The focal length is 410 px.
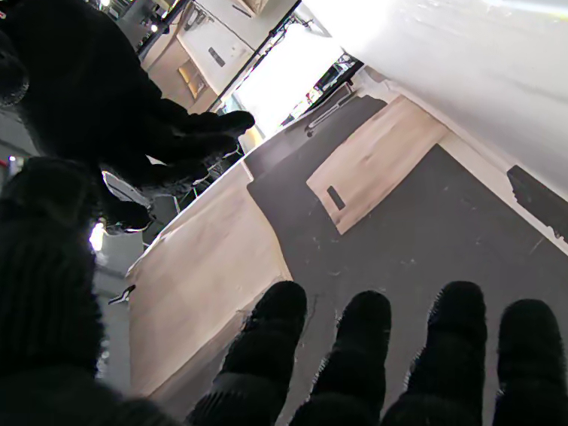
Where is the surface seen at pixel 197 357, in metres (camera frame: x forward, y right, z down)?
(1.046, -0.217, 0.364)

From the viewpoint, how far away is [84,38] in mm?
261

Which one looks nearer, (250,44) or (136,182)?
(136,182)

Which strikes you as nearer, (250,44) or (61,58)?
(61,58)

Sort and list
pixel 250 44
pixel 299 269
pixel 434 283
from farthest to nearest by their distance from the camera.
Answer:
pixel 250 44 → pixel 299 269 → pixel 434 283

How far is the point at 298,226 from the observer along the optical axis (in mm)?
1024

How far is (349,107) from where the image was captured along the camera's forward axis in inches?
43.64

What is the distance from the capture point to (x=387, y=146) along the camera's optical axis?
0.936 metres

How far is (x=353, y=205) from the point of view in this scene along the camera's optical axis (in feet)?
3.063

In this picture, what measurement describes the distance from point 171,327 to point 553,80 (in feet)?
3.585

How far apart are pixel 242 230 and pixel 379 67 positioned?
574mm

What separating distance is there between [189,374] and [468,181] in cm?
79.3

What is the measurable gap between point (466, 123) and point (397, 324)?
0.372 m

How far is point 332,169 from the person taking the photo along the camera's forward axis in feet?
3.384

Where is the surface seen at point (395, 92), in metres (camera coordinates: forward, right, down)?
(1.008, 0.277, -0.298)

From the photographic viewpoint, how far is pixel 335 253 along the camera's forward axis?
0.908 metres

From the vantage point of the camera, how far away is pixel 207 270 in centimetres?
120.2

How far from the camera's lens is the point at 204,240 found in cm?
128.2

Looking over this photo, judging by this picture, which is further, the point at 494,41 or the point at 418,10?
the point at 418,10

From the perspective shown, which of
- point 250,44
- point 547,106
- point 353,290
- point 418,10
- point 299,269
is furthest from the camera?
point 250,44

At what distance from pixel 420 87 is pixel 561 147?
327mm

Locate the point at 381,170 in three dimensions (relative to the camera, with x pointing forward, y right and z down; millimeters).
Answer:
(923, 220, -97)

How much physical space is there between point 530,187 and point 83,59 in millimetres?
683
